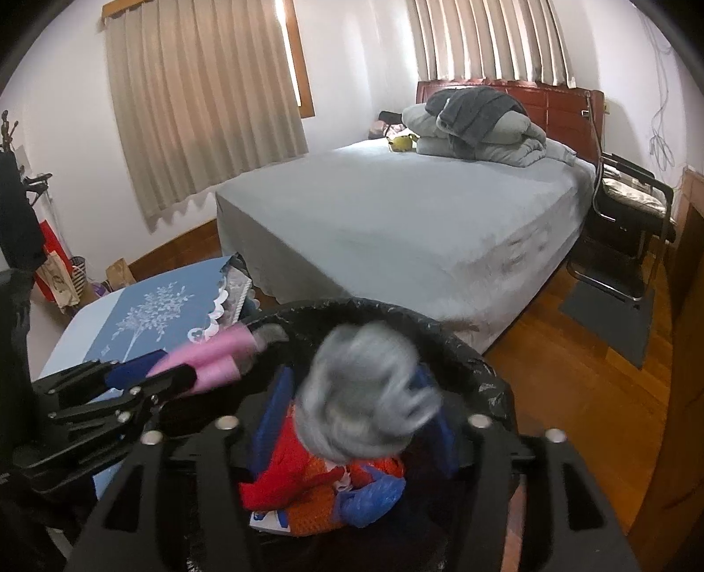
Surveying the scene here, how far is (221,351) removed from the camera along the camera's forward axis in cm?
16.2

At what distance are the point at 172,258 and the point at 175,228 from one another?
10.61 inches

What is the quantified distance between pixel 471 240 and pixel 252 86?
2.28 m

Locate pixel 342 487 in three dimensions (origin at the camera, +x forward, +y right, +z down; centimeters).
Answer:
(24.8, -1.1, 22.9)

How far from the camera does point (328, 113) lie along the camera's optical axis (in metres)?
2.34

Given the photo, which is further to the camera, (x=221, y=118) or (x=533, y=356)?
(x=221, y=118)

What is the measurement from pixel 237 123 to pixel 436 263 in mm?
2175

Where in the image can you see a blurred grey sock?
[366, 396]

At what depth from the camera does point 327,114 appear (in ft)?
7.68

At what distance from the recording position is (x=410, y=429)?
3.12 inches

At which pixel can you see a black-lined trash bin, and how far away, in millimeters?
(467, 352), 225 millimeters

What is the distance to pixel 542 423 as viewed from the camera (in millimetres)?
568

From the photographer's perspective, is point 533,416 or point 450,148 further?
point 450,148

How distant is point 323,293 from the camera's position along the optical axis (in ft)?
1.98

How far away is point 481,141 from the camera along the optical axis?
106.2cm

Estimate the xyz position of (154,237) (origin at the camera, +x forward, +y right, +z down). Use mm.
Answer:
(1858, -1688, -436)

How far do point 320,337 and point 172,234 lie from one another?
2.28 m

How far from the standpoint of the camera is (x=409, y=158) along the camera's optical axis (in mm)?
1325

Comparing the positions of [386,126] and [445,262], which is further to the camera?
[386,126]
